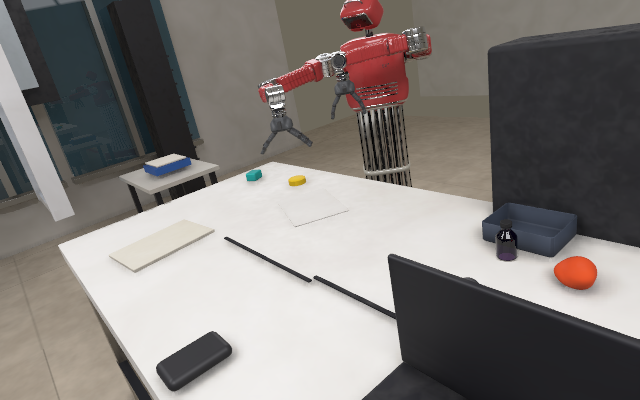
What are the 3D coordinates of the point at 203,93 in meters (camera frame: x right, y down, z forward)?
(-1.329, -1.215, 4.758)

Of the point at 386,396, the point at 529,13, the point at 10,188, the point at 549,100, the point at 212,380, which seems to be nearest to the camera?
the point at 386,396

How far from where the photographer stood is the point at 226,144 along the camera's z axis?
5.05 m

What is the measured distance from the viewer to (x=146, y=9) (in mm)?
3818

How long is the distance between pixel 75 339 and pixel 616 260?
2636 mm

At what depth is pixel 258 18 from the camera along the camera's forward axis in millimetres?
5034

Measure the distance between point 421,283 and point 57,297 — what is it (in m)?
3.10

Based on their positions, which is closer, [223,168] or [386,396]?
[386,396]

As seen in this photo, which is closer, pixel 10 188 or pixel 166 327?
pixel 166 327

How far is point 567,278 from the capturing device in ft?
2.79

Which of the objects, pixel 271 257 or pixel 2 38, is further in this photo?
pixel 2 38

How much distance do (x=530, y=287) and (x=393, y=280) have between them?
401 mm

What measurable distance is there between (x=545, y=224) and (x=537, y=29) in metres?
5.70

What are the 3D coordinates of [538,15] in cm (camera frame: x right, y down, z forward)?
(294.4, -248.6, 561.9)

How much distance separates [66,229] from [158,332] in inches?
148.44

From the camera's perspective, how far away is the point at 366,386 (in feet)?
2.39

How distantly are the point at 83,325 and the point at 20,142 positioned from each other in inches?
46.29

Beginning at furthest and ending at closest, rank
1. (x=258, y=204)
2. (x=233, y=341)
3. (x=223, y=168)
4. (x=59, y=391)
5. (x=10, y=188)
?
1. (x=223, y=168)
2. (x=10, y=188)
3. (x=59, y=391)
4. (x=258, y=204)
5. (x=233, y=341)

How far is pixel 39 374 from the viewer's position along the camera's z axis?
217.5 cm

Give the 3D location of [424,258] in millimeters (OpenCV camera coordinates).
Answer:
(269, 151, 1073)

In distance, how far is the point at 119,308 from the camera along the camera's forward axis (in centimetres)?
112.1

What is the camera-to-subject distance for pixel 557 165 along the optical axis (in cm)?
102.1

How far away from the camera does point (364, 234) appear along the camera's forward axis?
1.26 metres
